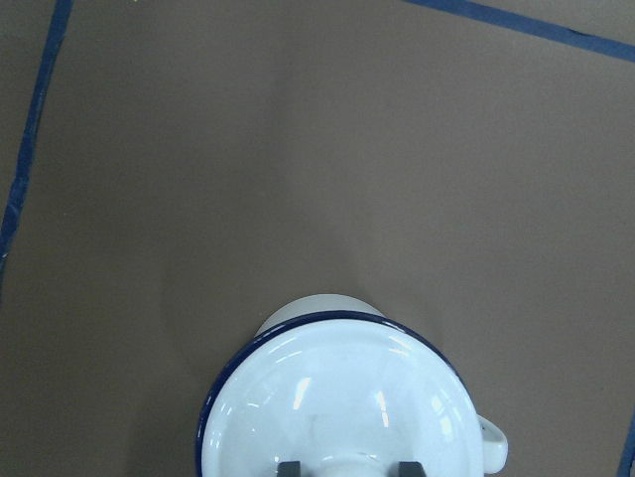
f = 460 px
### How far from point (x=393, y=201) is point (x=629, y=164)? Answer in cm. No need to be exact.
It comes to 15 centimeters.

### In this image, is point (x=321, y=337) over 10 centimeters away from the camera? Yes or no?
yes

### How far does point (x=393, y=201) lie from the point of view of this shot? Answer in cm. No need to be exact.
Its depth is about 28 centimeters.

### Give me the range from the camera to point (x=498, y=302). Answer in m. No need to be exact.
I'd estimate 0.28 meters.

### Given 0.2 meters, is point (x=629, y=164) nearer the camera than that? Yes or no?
no

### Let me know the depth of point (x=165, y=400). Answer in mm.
The camera is 275 millimeters from point (x=165, y=400).

